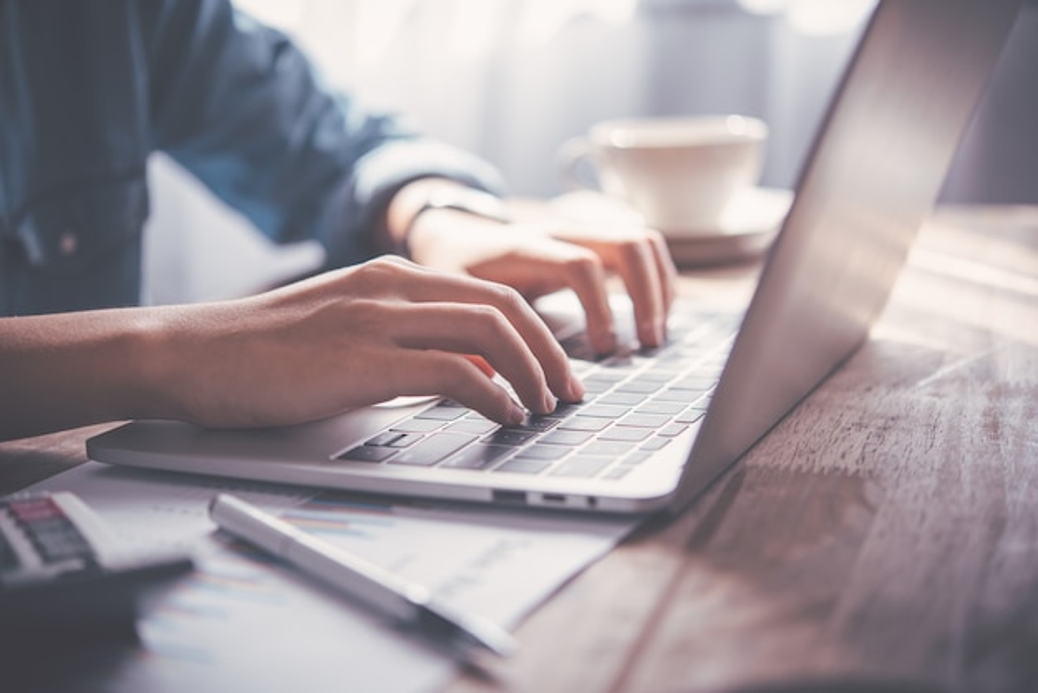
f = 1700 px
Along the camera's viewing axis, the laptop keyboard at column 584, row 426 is 0.704 m out.
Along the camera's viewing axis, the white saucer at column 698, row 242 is 1.065 m out.
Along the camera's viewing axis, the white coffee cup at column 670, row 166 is 1.075 m out.
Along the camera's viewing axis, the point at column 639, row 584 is 0.590 m out.
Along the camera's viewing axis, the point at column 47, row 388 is 0.728 m out.
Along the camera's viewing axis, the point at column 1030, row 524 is 0.625 m out.
